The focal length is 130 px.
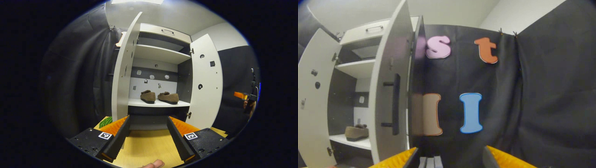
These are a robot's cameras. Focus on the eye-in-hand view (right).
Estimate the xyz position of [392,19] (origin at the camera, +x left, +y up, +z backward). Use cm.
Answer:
(15.0, 20.9, -27.2)

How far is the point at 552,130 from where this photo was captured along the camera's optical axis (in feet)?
1.59

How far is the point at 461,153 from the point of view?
73.3cm

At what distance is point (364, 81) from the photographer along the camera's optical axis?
0.74 meters

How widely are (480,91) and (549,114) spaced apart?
20.67 inches

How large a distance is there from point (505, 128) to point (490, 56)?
0.63 metres

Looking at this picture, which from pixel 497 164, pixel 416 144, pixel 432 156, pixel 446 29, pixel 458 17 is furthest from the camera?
pixel 458 17

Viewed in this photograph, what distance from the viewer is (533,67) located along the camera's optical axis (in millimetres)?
748

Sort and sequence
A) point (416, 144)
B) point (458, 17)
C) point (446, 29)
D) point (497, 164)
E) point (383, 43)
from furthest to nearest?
1. point (458, 17)
2. point (446, 29)
3. point (416, 144)
4. point (383, 43)
5. point (497, 164)

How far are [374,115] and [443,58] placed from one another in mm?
754

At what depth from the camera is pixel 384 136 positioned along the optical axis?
0.22m

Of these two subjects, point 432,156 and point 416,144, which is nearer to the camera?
point 416,144

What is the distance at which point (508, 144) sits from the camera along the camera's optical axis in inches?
29.86

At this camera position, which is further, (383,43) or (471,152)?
(471,152)

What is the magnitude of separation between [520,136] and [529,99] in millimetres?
333

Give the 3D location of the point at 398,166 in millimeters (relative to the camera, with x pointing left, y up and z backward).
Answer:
(48, -86, -85)

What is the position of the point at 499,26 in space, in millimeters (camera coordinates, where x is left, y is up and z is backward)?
(-686, 901, -1391)

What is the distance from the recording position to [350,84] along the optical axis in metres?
0.65

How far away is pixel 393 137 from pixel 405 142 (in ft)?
0.42

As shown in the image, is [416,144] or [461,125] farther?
[461,125]

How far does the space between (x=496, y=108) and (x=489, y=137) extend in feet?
0.80

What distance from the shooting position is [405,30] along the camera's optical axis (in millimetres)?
397

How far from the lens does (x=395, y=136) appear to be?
29.1cm
